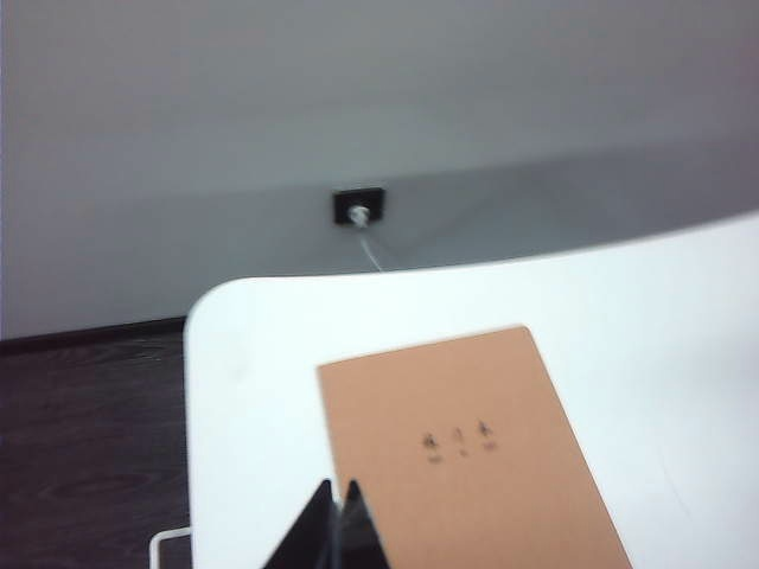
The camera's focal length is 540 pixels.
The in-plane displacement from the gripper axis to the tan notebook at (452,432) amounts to 54 mm to the right and 214 mm down.
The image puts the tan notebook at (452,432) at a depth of 406 mm.
